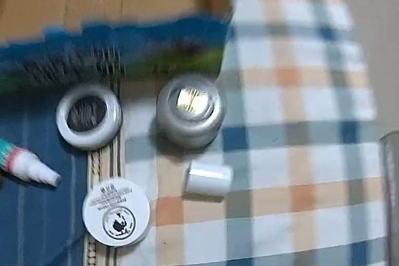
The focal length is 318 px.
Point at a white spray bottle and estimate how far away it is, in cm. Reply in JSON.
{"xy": [11, 157], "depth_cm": 32.7}
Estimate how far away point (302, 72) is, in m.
0.347
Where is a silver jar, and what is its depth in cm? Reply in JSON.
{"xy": [190, 110], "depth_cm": 31.0}
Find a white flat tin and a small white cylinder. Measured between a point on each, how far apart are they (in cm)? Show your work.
White flat tin: at (116, 219), depth: about 29.6 cm
Small white cylinder: at (209, 180), depth: about 31.1 cm
Gap across the image: about 9.6 cm
Depth gap = 31.1 - 29.6 = 1.5 cm
Straight-line distance = sqrt(gap across the image^2 + depth gap^2) = sqrt(9.6^2 + 1.5^2) = 9.7 cm
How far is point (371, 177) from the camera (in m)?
0.318
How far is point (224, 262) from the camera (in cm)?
31.3
